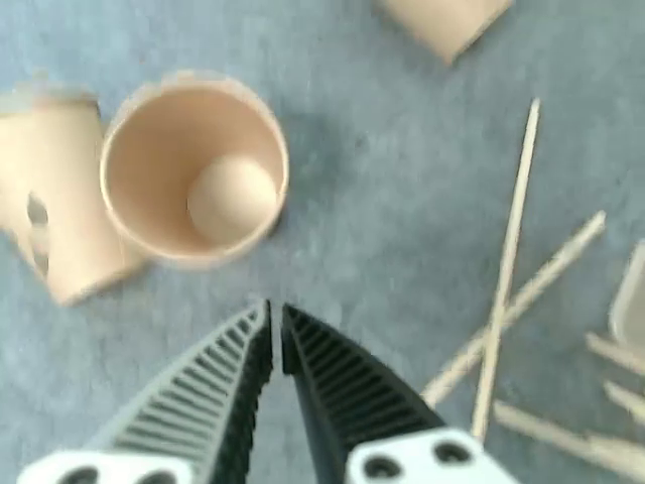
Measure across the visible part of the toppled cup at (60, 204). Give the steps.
Actual span ≈ 8.9 cm
Opposite edges: (28, 103), (89, 292)
Apparent span = √((89 − 28)² + (292 − 103)²) = 199 px
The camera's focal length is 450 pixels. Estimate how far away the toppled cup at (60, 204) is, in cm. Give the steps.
Depth = focal length × actual span ÷ apparent span = 450 × 8.9 ÷ 199 = 20.1 cm
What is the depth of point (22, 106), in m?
0.20
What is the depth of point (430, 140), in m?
0.26
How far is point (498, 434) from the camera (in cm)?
25.5
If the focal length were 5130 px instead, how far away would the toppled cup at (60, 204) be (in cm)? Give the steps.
Depth = focal length × actual span ÷ apparent span = 5130 × 8.9 ÷ 199 = 229.4 cm
